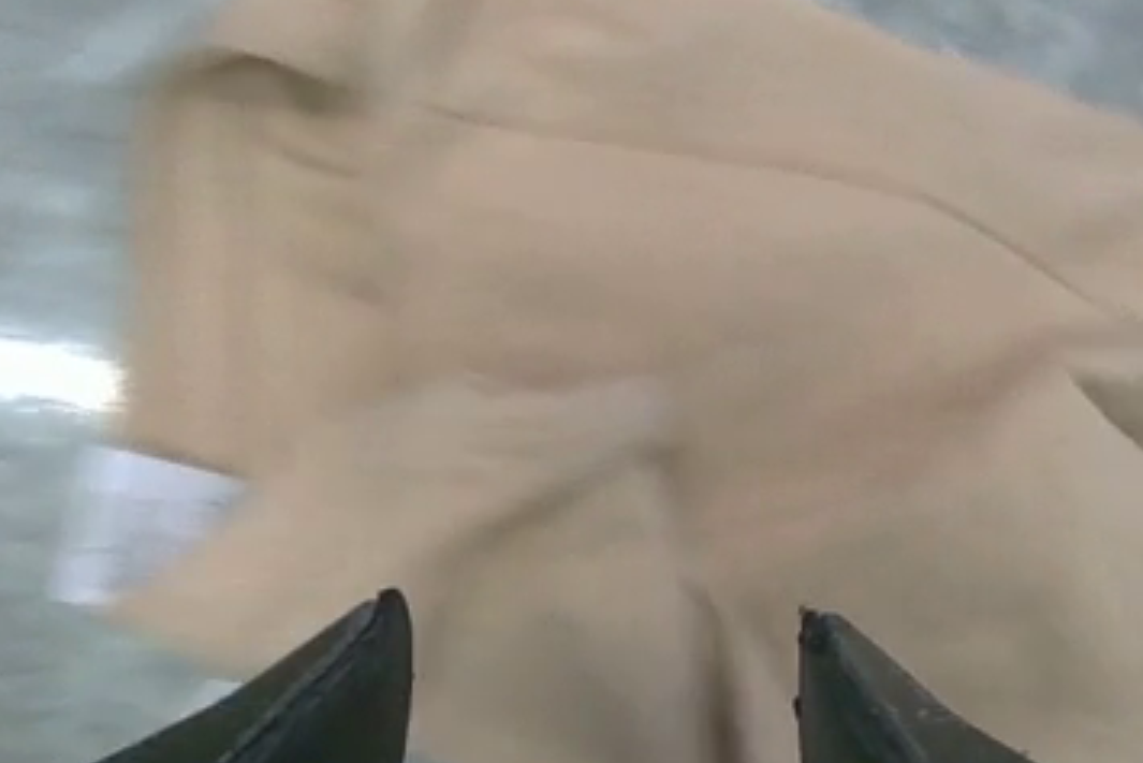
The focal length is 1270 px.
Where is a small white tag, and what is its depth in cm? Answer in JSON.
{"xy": [146, 510], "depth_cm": 25.8}
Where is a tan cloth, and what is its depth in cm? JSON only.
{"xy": [632, 313], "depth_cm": 28.5}
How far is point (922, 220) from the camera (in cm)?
30.3
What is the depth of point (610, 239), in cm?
28.5
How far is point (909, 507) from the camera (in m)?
0.285
